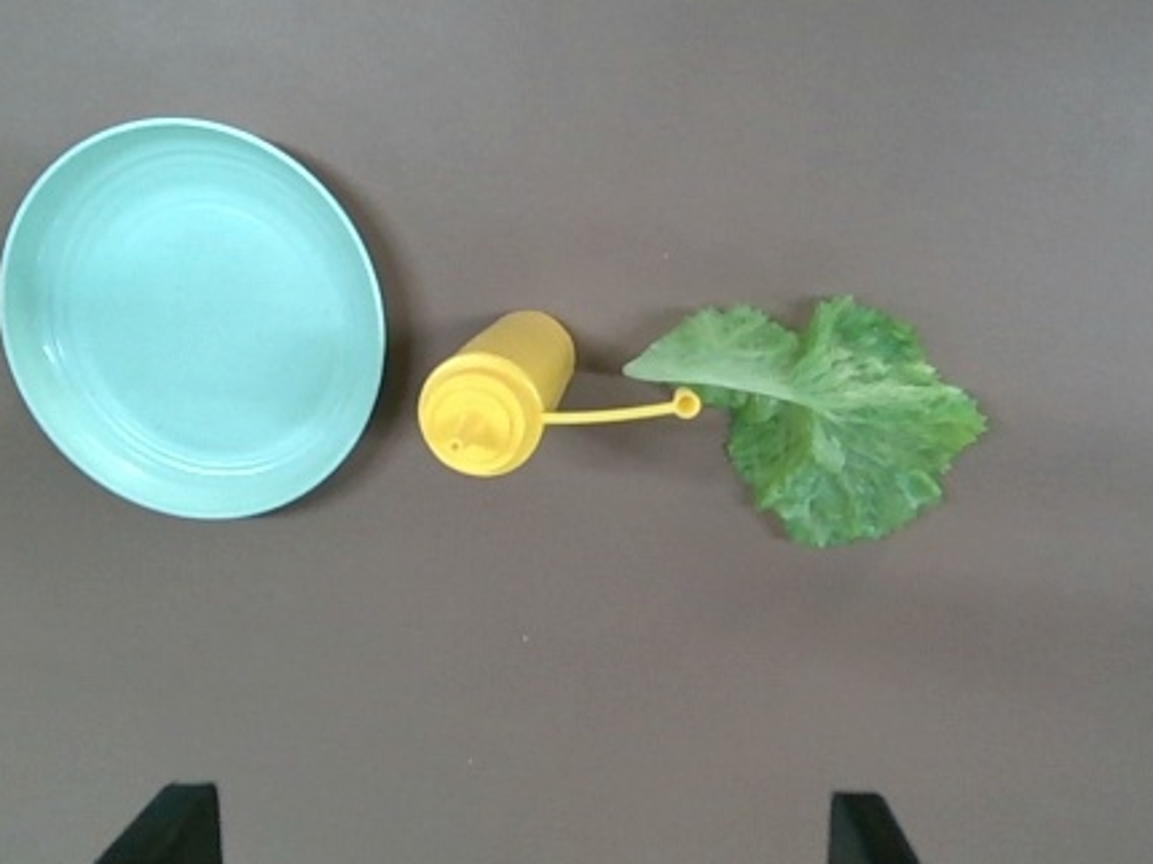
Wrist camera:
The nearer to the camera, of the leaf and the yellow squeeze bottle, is the yellow squeeze bottle.
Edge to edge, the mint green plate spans 20 cm.
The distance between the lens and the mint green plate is 53 cm.
